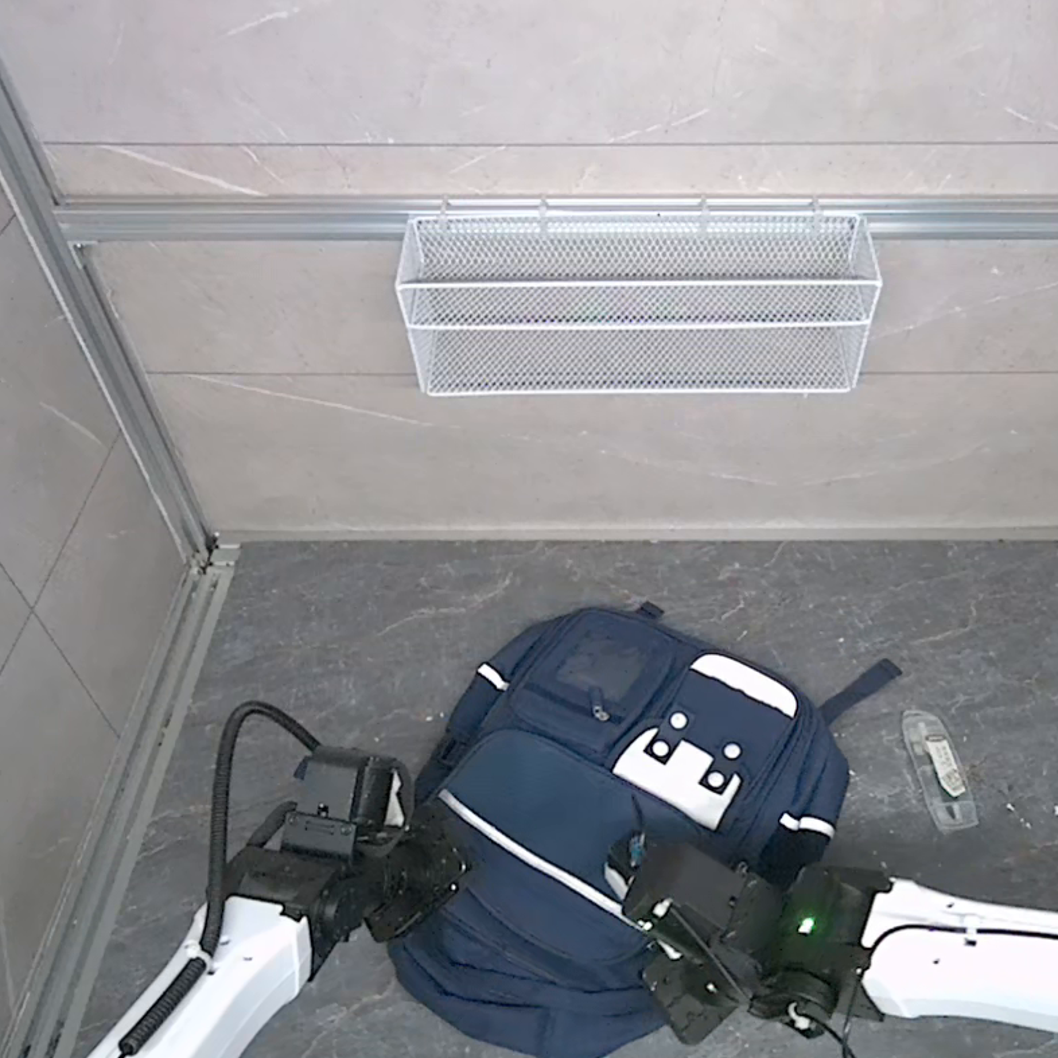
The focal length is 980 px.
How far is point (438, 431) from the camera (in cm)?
115.3
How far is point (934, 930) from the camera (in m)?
0.51
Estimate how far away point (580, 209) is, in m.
0.92
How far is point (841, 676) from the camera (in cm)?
110.5
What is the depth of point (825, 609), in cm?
116.1
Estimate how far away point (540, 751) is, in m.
0.92
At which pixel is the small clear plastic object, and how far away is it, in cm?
(934, 757), 101.1 cm
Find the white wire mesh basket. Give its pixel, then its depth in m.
(512, 315), 1.023 m
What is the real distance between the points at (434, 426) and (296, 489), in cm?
20.5
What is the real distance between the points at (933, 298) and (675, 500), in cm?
38.3
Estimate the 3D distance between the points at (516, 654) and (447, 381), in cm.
29.5
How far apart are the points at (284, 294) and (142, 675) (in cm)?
48.2
